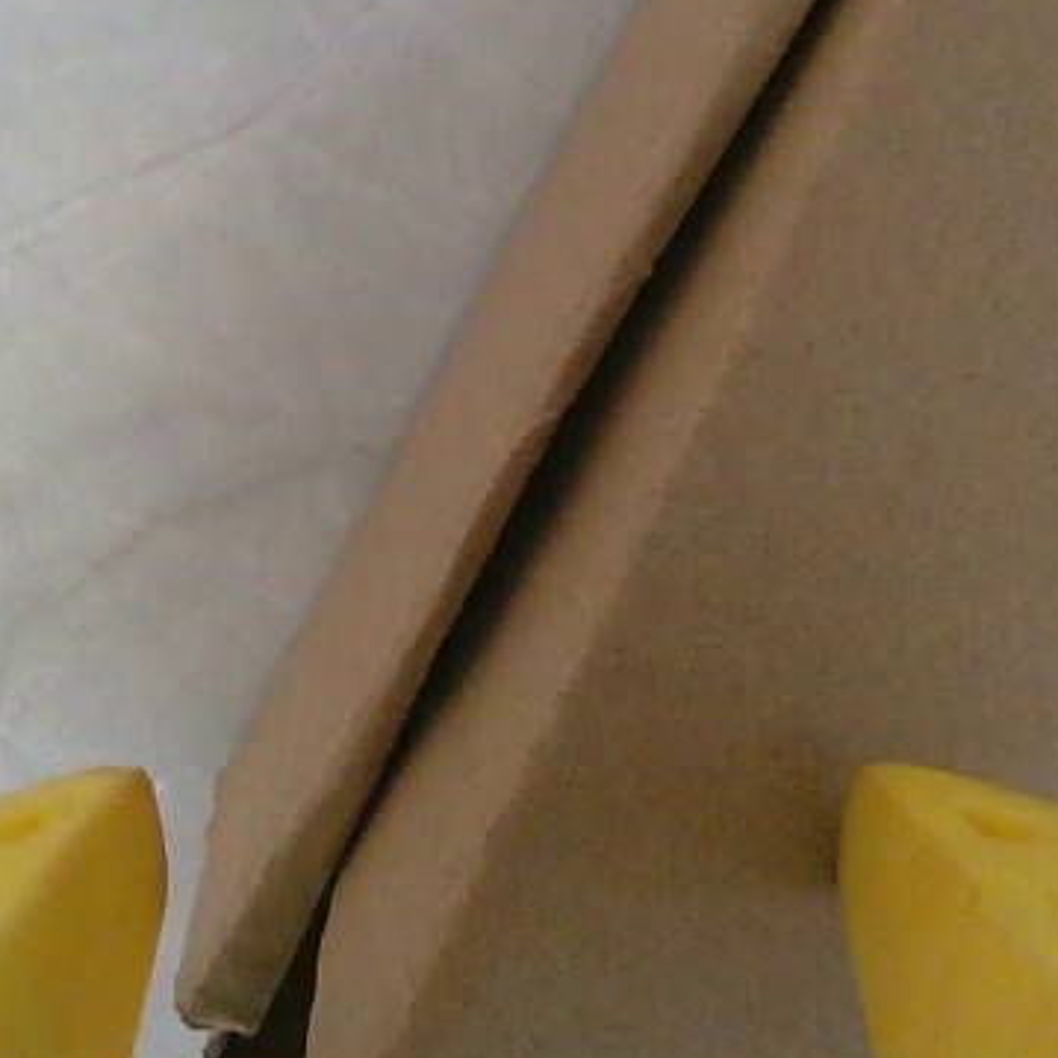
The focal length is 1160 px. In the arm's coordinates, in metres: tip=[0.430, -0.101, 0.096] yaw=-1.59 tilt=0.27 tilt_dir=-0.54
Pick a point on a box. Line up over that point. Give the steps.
Box: at (944, 381)
Where the gripper would land: (500, 821)
Gap right in the picture ≈ 0.038 m
Gap up in the picture ≈ 0.035 m
Picture right, in the arm's axes = (cos(yaw), sin(yaw)) = (cos(-1.59), sin(-1.59)) = (-0.019, -1.000)
Picture up, in the arm's axes = (-sin(yaw), cos(yaw)) = (1.000, -0.019)
Move = gap right × picture right + gap up × picture up = 0.038 × (-0.019, -1.000) + 0.035 × (1.000, -0.019) = (0.034, -0.039) m
Target = tip + move = (0.430, -0.101) + (0.034, -0.039) = (0.464, -0.140) m
Distance to move = √(0.034² + (-0.039)²) = 0.052 m
Lined up before moving (within 0.02 m)? 0.052 ≥ 0.02, so no
